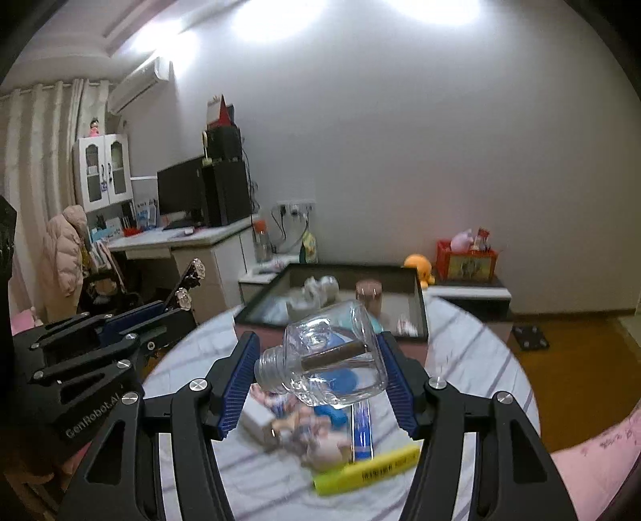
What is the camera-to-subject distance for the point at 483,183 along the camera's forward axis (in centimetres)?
109.3

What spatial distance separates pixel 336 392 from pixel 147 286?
2667 millimetres

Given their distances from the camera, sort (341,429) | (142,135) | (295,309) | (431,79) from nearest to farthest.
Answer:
(341,429)
(295,309)
(431,79)
(142,135)

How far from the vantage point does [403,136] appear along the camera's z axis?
1.128 metres

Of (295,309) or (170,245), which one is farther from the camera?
(170,245)

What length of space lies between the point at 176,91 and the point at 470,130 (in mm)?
2081

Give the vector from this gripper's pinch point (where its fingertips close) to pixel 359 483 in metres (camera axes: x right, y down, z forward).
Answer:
(0.038, 0.147, 0.027)

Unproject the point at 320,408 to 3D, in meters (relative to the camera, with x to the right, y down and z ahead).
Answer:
(0.006, 0.147, 0.243)

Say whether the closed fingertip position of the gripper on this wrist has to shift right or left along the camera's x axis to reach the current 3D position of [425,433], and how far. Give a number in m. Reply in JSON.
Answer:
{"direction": "right", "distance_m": 0.032}

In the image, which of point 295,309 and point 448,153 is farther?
point 448,153

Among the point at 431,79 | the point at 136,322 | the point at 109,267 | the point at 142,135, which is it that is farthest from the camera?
the point at 142,135

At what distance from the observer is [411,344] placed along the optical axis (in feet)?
0.911

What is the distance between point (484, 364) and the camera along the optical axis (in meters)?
0.267

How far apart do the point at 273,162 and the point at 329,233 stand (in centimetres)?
56.1

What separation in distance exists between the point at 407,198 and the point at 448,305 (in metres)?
1.010

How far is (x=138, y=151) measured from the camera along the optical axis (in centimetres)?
162.5

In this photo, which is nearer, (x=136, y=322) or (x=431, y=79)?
(x=136, y=322)

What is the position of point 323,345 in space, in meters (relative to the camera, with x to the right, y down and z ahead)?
(0.004, 0.030, 0.102)

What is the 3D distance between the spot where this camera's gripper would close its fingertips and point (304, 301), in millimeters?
307

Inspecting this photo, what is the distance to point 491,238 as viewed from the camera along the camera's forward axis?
3.921ft

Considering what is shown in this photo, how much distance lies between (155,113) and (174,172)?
76.3 centimetres

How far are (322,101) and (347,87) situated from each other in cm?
17.3

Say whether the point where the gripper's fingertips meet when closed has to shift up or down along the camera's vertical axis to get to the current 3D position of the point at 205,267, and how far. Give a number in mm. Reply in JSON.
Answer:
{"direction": "up", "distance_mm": 71}

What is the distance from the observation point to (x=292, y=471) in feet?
0.587

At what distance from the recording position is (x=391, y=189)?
4.166ft

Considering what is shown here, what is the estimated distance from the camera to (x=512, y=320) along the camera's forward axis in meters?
0.963

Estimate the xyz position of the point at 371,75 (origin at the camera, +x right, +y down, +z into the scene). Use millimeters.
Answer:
(315, -1113, 1018)
